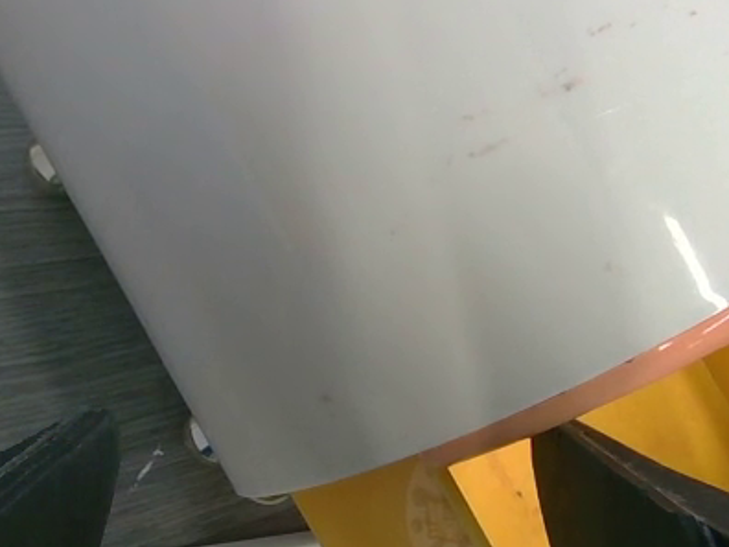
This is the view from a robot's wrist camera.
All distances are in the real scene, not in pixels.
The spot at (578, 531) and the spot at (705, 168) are 6.2 centimetres apart.
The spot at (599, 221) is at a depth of 10.1 centimetres.
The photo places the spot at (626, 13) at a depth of 10.1 centimetres.
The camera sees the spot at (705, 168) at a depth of 10.1 centimetres.
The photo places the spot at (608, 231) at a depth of 10.1 centimetres.
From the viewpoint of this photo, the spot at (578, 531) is 12.1 centimetres away.
